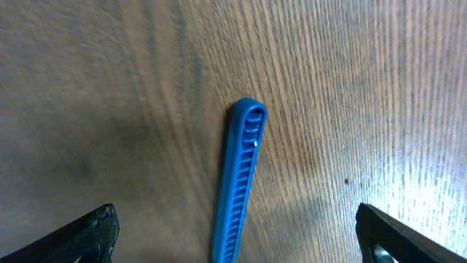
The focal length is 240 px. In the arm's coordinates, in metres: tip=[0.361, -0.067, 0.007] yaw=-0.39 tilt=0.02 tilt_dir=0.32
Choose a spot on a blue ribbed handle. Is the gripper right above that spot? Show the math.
Blue ribbed handle: at (250, 112)
Going straight down, the gripper lands at: (230, 204)
Offset right in the image ≈ 0.008 m
Offset up in the image ≈ 0.041 m
Image right, in the arm's axes = (cos(yaw), sin(yaw)) = (cos(-0.39), sin(-0.39)) = (0.925, -0.380)
Image up, in the arm's axes = (-sin(yaw), cos(yaw)) = (0.380, 0.925)
Move = offset right × image right + offset up × image up = 0.008 × (0.925, -0.380) + 0.041 × (0.380, 0.925) = (0.023, 0.035) m
New position = tip + move = (0.361, -0.067) + (0.023, 0.035) = (0.384, -0.032) m
Distance to move = √(0.023² + 0.035²) = 0.042 m
Lined up (within 0.02 m)? 0.042 ≥ 0.02, so no
